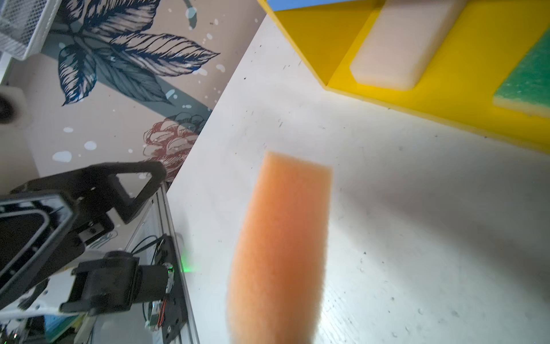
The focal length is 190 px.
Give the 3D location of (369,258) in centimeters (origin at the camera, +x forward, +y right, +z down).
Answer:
(19.3, 9.5, 8.3)

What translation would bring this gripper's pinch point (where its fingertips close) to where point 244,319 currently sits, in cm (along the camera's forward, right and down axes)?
(10.8, -3.0, 9.7)

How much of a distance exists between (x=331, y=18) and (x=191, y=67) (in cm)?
43.0

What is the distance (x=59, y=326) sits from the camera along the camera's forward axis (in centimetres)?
58.6

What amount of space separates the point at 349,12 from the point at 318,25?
2.05 inches

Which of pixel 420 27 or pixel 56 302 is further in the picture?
pixel 56 302

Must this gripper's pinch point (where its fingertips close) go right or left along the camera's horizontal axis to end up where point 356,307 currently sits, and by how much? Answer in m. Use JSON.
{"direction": "right", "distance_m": 0.081}

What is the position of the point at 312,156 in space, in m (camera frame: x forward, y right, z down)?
(0.275, 0.054, -0.017)

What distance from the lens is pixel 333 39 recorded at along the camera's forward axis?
254mm

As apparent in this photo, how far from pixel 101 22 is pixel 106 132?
0.23 metres

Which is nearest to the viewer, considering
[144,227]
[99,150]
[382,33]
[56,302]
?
[382,33]

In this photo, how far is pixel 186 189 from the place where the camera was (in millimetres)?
508

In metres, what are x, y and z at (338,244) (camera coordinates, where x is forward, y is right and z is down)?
(0.216, 0.072, 0.078)

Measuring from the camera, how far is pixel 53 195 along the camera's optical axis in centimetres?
10.3

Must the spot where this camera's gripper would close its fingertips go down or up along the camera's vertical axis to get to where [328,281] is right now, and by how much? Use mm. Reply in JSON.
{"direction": "down", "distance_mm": 64}

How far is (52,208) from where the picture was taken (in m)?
0.10

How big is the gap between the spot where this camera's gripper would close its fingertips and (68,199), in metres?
0.12

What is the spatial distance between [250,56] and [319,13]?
0.31 metres

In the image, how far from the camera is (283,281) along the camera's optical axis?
141mm

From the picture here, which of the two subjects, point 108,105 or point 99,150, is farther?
point 99,150

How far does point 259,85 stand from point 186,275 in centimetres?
40.2

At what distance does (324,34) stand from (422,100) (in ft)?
0.45

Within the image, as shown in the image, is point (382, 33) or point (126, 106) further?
point (126, 106)

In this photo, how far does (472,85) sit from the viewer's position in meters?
0.17

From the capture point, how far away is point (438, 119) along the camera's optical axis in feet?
0.60

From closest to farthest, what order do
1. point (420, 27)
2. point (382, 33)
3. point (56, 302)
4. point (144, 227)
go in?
point (420, 27), point (382, 33), point (56, 302), point (144, 227)

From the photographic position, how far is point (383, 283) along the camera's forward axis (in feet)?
0.59
